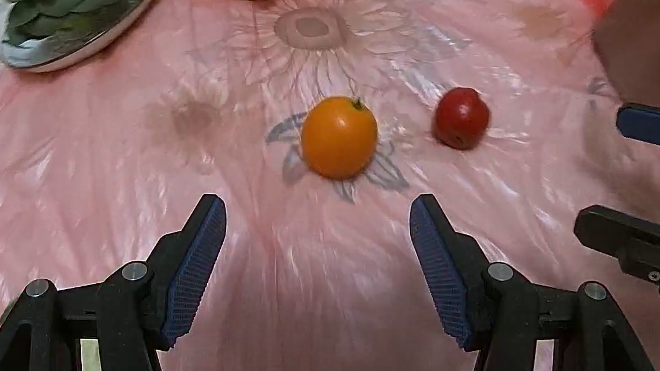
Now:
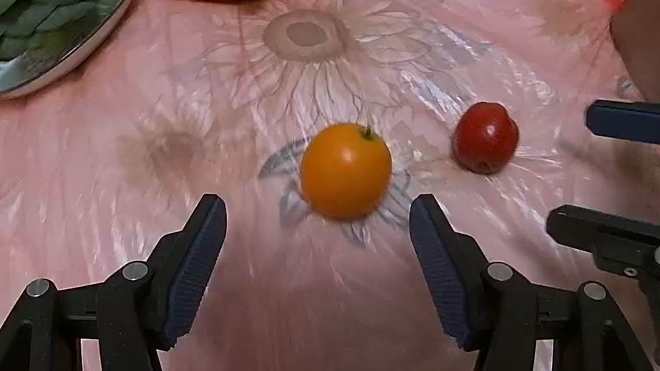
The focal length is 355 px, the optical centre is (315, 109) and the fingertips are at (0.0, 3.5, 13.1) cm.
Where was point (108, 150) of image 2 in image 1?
[135, 115]
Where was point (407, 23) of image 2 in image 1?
[399, 21]
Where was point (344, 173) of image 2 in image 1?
[337, 137]
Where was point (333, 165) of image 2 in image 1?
[329, 130]
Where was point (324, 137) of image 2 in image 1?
[322, 107]
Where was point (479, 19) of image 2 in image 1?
[464, 20]
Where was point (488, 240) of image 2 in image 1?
[461, 205]
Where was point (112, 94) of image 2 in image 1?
[139, 70]
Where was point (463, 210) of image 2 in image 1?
[439, 177]
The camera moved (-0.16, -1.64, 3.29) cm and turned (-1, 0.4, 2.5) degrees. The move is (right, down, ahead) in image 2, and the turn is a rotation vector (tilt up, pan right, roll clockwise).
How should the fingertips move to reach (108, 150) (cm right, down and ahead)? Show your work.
In image 1: (135, 115)
Lens distortion: too large to triangulate
Estimated depth ≈ 16.9 cm
Right of the camera ≈ -11.3 cm
Down from the camera ≈ 2.2 cm
From the fingertips = (right, down, depth) − fingertips = (-11.3, 2.2, 16.9) − (0.0, 3.5, 13.1) = (-11.3, -1.3, 3.8) cm
Between the fingers? no
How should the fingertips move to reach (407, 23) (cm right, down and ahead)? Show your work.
In image 1: (399, 21)
Lens distortion: small
Corrected for the turn = (399, 21) rotated by (1, -0.4, -2.5) degrees = (393, 11)
Parallax in x = 393 − 407 = -14 px
Pixels from centre = 393 − 315 = 78 px
Depth = (focal length × move right − pixels from centre × move ahead) ÷ parallax = (355 × (-0.16) − 78 × 3.29) ÷ (-14) = (-56.8 − 256.62) ÷ (-14) = -313.42 ÷ (-14) = 22.4 cm
Right of the camera ≈ 6.1 cm
Down from the camera ≈ -5.7 cm
From the fingertips = (right, down, depth) − fingertips = (6.1, -5.7, 22.4) − (0.0, 3.5, 13.1) = (6.1, -9.2, 9.3) cm
Between the fingers? no
